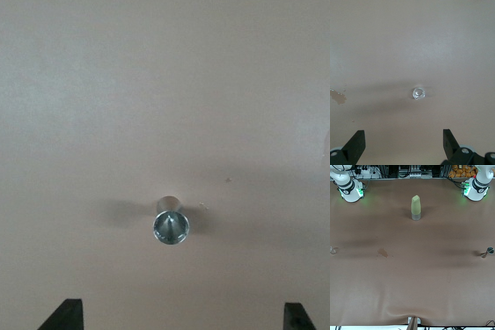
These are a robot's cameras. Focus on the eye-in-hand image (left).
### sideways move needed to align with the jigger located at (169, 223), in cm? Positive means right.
-3.9

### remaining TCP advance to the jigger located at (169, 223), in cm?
30.3

